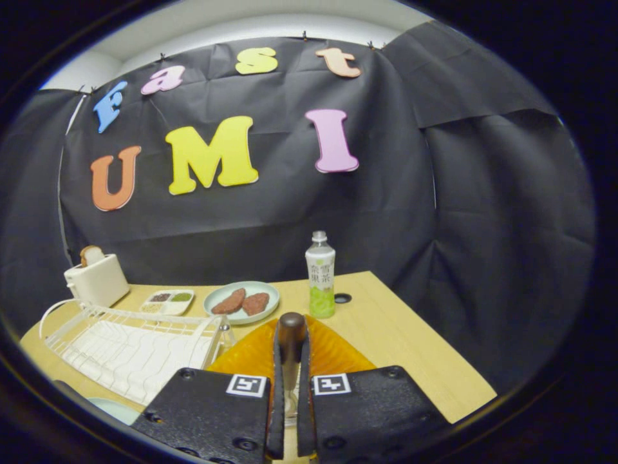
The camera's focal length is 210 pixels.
**Question:** What is the depth value of point (409, 328) in millimeters?
**Answer:** 331

**Question:** how far point (154, 242) from point (277, 252)
Answer in millimeters.
**Answer:** 502

**Question:** For this image, determine the depth of point (369, 194). Answer in millimeters.
**Answer:** 755

**Question:** Estimate the distance from the camera to point (236, 211). Answer in millimeters.
**Answer:** 697

**Question:** In this picture, how far from the camera is point (154, 242) in millimeters?
**Answer:** 652

**Question:** How far away from the viewer does point (315, 214) sit in millimeters?
**Answer:** 740

